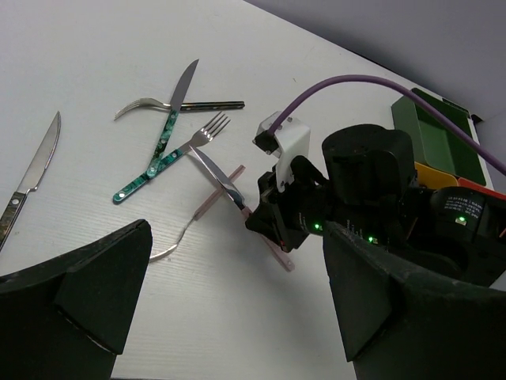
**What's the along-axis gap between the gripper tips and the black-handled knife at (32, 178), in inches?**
6.4

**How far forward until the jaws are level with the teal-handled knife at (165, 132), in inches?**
10.5

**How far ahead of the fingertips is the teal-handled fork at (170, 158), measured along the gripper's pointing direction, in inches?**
9.2

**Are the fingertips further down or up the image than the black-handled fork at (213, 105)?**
Down

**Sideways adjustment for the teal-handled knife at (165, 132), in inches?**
left: 4.5

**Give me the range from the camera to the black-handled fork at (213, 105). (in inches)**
19.9

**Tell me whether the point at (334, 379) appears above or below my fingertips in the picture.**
Below

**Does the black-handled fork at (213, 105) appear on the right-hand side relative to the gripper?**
Nope

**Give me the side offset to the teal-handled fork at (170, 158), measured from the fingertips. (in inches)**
left: 4.1

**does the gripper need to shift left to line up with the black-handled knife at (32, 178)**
Yep

